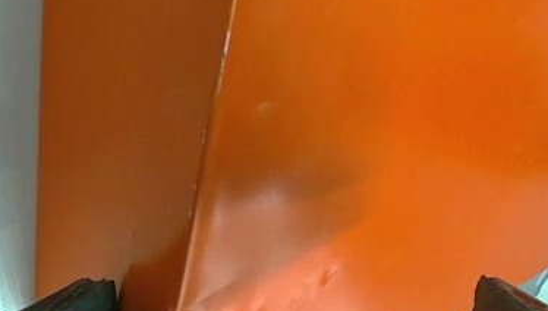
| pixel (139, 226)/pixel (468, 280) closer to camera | pixel (139, 226) |
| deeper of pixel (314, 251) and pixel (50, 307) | pixel (314, 251) |
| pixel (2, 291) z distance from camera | 181 millimetres |
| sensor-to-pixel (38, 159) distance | 171 millimetres |
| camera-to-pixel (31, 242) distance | 182 millimetres |
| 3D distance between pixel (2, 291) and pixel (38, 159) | 42 millimetres |
